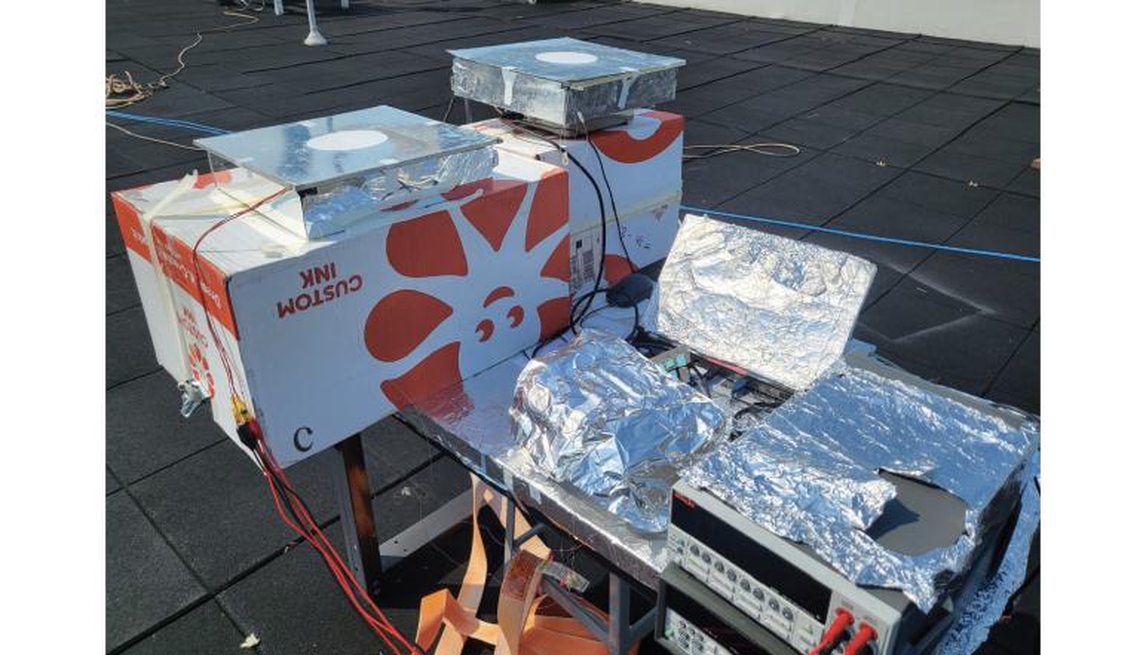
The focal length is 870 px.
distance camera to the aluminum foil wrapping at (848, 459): 852 millimetres
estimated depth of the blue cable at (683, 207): 2883 millimetres
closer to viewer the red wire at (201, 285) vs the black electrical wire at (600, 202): the red wire
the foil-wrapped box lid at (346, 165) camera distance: 1032 millimetres
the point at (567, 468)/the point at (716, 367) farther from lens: the point at (716, 367)
